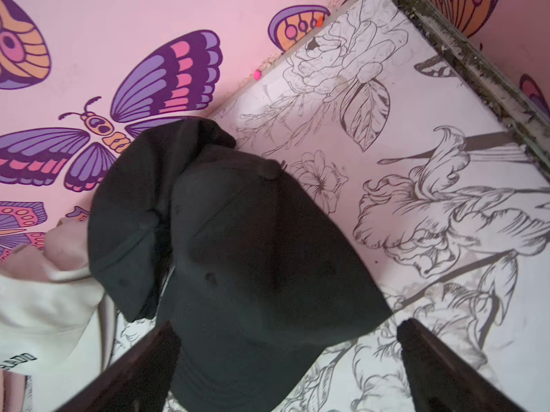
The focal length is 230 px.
distance gripper fingertips→the black fabric at (273, 292)? Tell me briefly.
Answer:
Roughly 34 mm.
